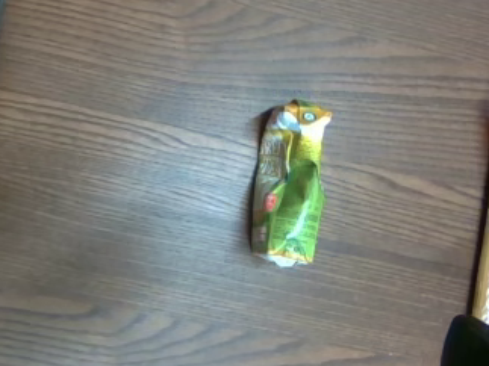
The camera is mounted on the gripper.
> How wide should I open the fingers to get around the green snack packet (millimetres)? Reply in plain English.
Edge to edge, the green snack packet spans 55 mm.
> What's the camera depth reading for the green snack packet (millimetres)? Reply in plain English.
The estimated depth of the green snack packet from the camera is 393 mm.
> Next: overall length of the green snack packet. Use millimetres. Reply in plain English.
The true length of the green snack packet, not its pixel size, is 137 mm.
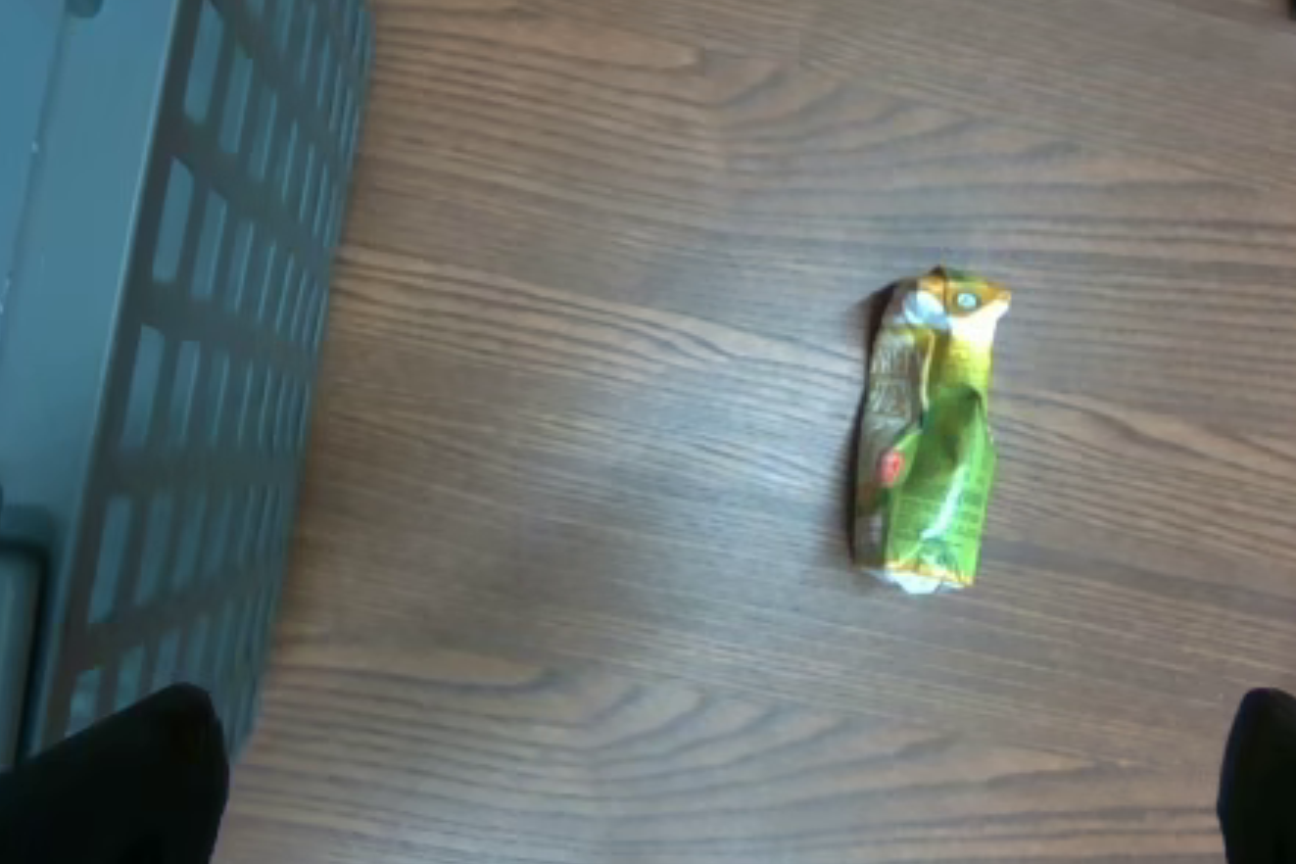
> What's the camera depth reading for the grey plastic basket (millimetres)? Reply in plain English.
The estimated depth of the grey plastic basket from the camera is 174 mm.
